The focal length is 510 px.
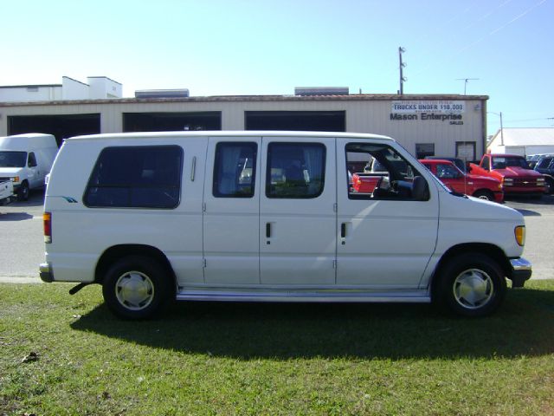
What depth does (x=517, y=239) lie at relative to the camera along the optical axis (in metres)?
5.55

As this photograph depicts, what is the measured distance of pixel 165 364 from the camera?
175 inches

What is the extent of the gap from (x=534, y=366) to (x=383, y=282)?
66.1 inches

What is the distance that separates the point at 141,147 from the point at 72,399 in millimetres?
2855

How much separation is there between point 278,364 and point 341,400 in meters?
0.81

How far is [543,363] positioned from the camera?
438cm

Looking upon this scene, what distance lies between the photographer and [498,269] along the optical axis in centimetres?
557

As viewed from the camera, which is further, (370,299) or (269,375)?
(370,299)

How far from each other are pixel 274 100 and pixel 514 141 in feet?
182

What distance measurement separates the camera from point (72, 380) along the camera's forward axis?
4.10 meters

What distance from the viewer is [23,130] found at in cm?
3097

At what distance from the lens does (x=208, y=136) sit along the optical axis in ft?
18.6

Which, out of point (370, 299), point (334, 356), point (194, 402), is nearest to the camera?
point (194, 402)

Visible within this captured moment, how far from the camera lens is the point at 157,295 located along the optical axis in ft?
18.4

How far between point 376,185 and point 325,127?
27679mm

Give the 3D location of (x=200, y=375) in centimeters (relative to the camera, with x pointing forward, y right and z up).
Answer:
(420, -63, -138)

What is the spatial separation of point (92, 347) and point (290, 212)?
2364mm

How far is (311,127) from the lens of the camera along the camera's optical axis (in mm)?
33781

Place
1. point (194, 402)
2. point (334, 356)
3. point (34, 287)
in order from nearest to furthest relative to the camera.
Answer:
point (194, 402) < point (334, 356) < point (34, 287)

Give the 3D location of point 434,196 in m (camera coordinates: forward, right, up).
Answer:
(5.51, 1.71, 0.13)

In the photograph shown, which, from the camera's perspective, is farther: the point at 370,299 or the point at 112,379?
the point at 370,299

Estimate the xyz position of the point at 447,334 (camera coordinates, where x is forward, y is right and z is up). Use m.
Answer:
(5.12, 1.72, -1.27)

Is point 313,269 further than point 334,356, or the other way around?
point 313,269
